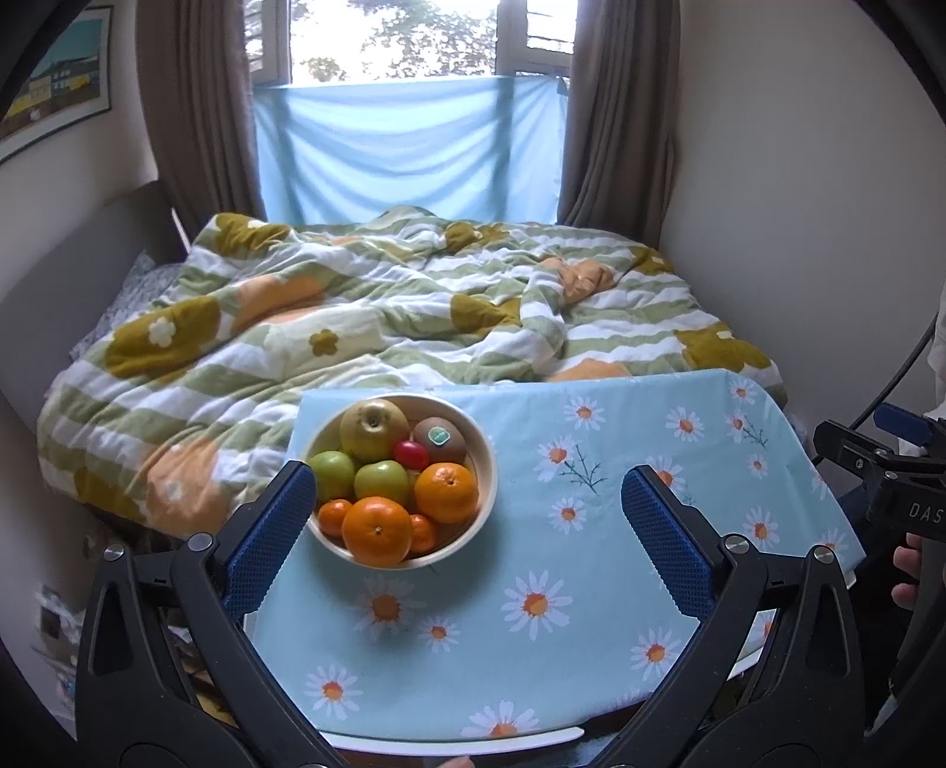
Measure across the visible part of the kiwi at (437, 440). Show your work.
Real size ~ 5.1 cm
Edges: (414, 440), (464, 440)
Size in the image = 464 - 414 = 50 px
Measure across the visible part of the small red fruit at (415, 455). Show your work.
Real size ~ 3.6 cm
Edges: (392, 452), (429, 457)
Size in the image = sqrt((429 - 392)**2 + (457 - 452)**2) = 37 px
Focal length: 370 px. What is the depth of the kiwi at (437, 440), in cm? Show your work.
Distance = focal length * real size / size in the image = 370 * 5.1 / 50 = 37.7 cm
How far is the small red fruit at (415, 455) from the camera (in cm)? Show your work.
Distance = focal length * real size / size in the image = 370 * 3.6 / 37 = 36.0 cm
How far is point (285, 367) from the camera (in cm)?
72.3
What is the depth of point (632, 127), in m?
1.134
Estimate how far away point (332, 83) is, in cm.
106.8
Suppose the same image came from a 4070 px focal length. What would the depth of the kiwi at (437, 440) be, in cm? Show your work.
Distance = focal length * real size / size in the image = 4070 * 5.1 / 50 = 415.1 cm
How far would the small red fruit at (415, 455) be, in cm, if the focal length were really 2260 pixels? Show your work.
Distance = focal length * real size / size in the image = 2260 * 3.6 / 37 = 219.9 cm
